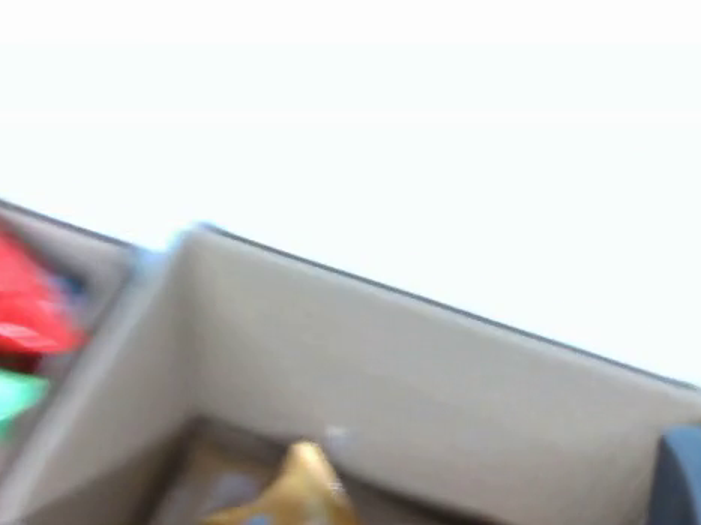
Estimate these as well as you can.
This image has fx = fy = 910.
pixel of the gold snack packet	(290,518)
